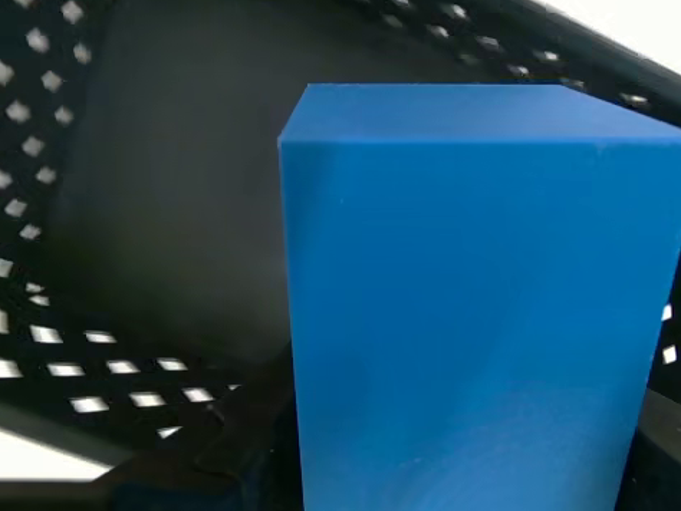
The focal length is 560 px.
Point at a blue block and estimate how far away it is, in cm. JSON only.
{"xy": [484, 236], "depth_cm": 5.8}
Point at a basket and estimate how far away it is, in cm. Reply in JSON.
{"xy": [124, 65], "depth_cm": 19.1}
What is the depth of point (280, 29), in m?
0.191
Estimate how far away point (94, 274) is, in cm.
21.2
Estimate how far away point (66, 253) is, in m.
0.209
